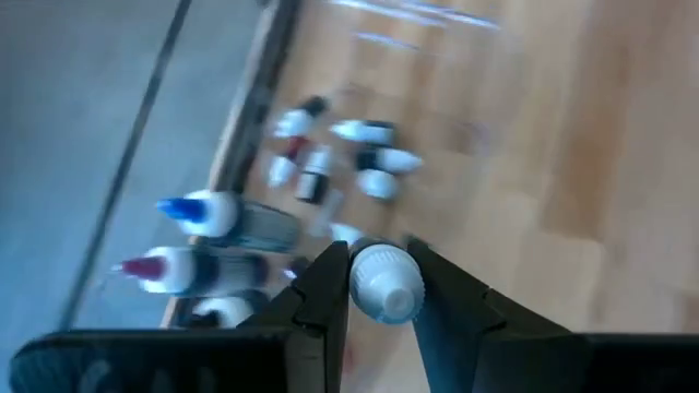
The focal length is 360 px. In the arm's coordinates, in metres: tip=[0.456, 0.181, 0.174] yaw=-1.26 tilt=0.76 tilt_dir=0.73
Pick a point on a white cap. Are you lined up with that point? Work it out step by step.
White cap: at (387, 287)
Going straight down, the gripper lands at: (384, 261)
Offset right in the picture ≈ 0.009 m
Offset up in the picture ≈ -0.010 m
Picture right, in the arm's axes = (cos(yaw), sin(yaw)) = (cos(-1.26), sin(-1.26)) = (0.306, -0.952)
Picture up, in the arm's axes = (-sin(yaw), cos(yaw)) = (0.952, 0.306)
Move = offset right × picture right + offset up × picture up = 0.009 × (0.306, -0.952) + (-0.010) × (0.952, 0.306) = (-0.007, -0.012) m
Goal = tip + move = (0.456, 0.181) + (-0.007, -0.012) = (0.449, 0.169) m
Distance to move = √((-0.007)² + (-0.012)²) = 0.014 m
Lined up (within 0.02 m)? 0.014 < 0.02, so yes
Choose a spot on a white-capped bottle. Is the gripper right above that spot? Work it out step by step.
White-capped bottle: at (238, 223)
Going straight down, the gripper lands at: (384, 261)
Offset right in the picture ≈ -0.110 m
Offset up in the picture ≈ 0.040 m
Picture right, in the arm's axes = (cos(yaw), sin(yaw)) = (cos(-1.26), sin(-1.26)) = (0.306, -0.952)
Picture up, in the arm's axes = (-sin(yaw), cos(yaw)) = (0.952, 0.306)
Move = offset right × picture right + offset up × picture up = -0.110 × (0.306, -0.952) + 0.040 × (0.952, 0.306) = (0.004, 0.117) m
Goal = tip + move = (0.456, 0.181) + (0.004, 0.117) = (0.460, 0.298) m
Distance to move = √(0.004² + 0.117²) = 0.117 m
Lined up (within 0.02 m)? 0.117 ≥ 0.02, so no
